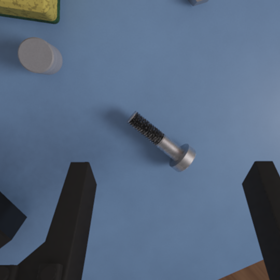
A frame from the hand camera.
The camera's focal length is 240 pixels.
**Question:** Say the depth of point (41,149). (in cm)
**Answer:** approx. 15.9 cm

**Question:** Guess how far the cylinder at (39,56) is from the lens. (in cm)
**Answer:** approx. 12.7 cm

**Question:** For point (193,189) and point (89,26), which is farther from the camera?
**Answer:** point (193,189)

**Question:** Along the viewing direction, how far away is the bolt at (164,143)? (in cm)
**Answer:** approx. 15.1 cm

